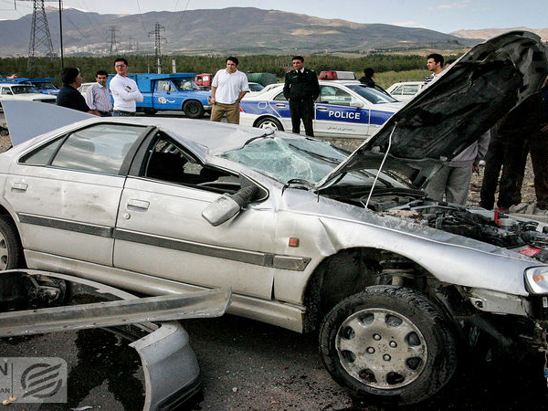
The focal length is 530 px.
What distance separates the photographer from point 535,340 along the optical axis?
8.52ft

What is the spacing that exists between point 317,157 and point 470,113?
1.09m

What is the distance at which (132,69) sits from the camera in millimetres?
69907

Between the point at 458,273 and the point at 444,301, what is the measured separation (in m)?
0.28

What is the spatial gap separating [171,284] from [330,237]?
112 centimetres

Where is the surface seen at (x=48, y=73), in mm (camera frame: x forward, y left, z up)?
(56948, 24067, 14107)

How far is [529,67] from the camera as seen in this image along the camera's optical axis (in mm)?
3343

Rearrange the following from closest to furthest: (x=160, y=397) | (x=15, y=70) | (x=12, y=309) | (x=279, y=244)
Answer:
(x=160, y=397) < (x=279, y=244) < (x=12, y=309) < (x=15, y=70)

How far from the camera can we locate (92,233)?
3.57 meters

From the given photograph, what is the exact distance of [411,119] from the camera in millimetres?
3200

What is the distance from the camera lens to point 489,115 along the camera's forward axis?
3.52m

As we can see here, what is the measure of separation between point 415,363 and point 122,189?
2.12m

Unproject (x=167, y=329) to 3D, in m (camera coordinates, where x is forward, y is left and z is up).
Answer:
(2.83, 0.56, -0.66)

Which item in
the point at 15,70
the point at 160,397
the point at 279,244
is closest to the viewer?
the point at 160,397

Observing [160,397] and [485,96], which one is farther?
[485,96]

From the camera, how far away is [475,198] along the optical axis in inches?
286

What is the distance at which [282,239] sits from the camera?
3000 mm

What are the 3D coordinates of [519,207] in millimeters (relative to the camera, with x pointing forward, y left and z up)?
(6308, -2908, -27)

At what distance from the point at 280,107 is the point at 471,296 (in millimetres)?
9656

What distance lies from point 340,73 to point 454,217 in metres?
14.6

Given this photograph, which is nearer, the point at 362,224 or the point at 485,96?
the point at 362,224

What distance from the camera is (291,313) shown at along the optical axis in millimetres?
3021

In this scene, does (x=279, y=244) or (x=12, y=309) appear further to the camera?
(x=12, y=309)
